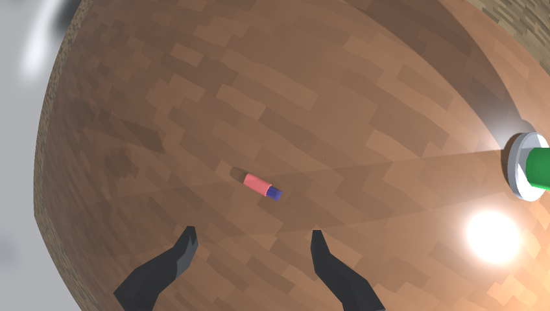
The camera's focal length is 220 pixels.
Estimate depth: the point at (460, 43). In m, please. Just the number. 0.191
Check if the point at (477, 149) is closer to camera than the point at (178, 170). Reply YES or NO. YES
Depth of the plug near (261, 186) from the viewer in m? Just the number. 0.261
